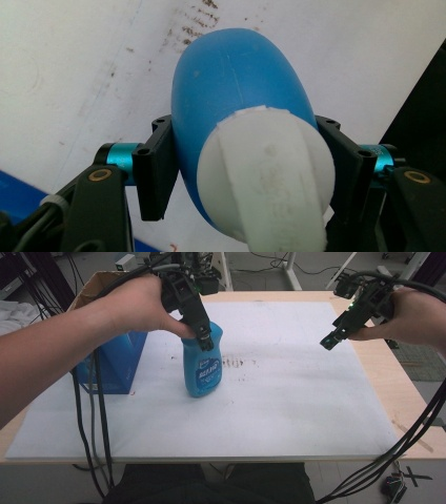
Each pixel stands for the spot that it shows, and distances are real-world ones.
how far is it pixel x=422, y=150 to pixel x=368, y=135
It's about 7.6 centimeters.
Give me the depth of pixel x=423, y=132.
About 26.9 centimeters from the camera.
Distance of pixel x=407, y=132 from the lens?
Roughly 26.6 centimeters from the viewpoint.
